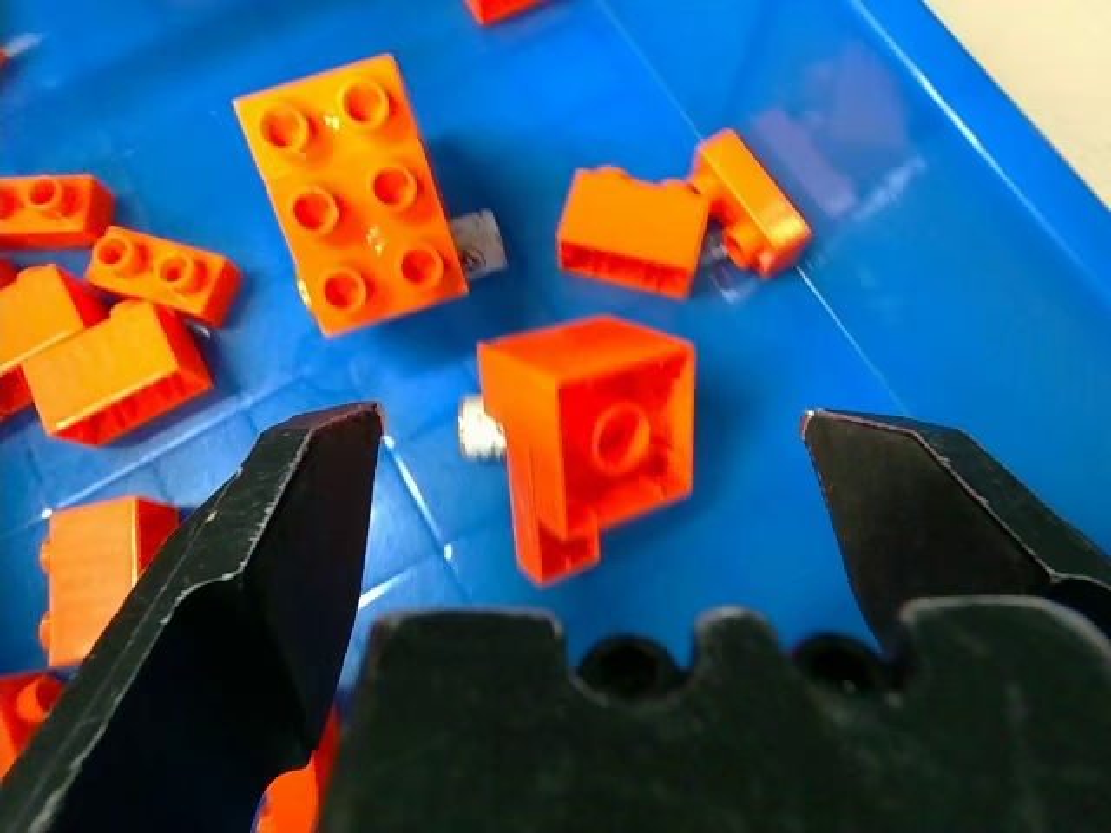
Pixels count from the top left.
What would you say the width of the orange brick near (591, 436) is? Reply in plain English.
Just about 3.5 centimeters.

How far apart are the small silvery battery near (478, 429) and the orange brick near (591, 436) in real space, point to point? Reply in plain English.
About 2.8 centimeters.

